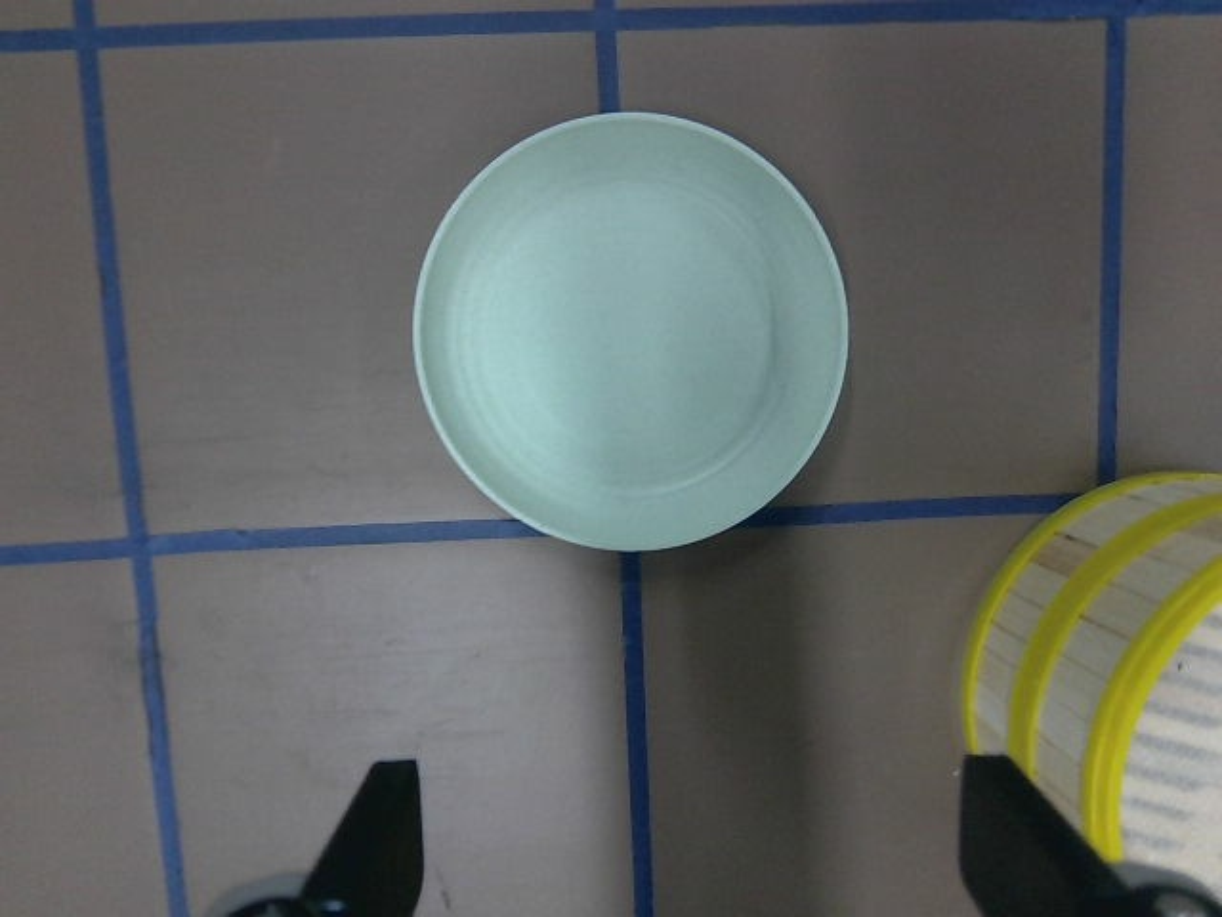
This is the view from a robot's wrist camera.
Estimate the true distance between the steamer near (1098, 669) and the pale green plate near (631, 329). -> 248 millimetres.
Width of the pale green plate please. -> 201 millimetres.
what depth is the steamer at -> 350 millimetres.
